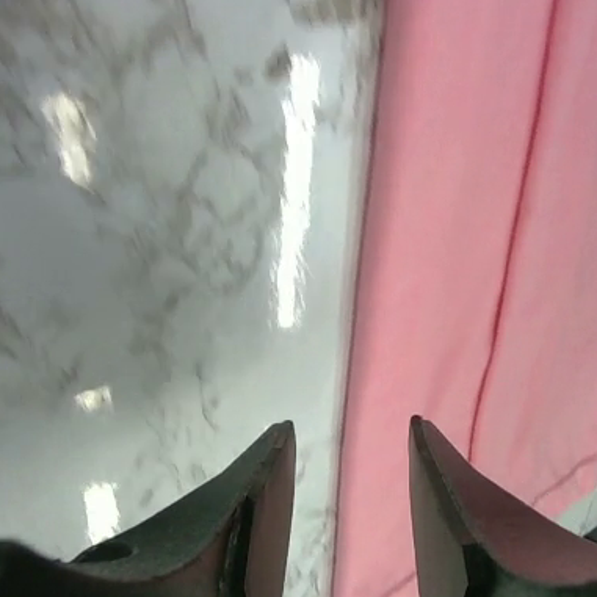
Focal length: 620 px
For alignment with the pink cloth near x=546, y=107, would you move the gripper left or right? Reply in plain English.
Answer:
Right, judging by the image.
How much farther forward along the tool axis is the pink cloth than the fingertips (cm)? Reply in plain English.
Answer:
I'd say 11.0 cm.
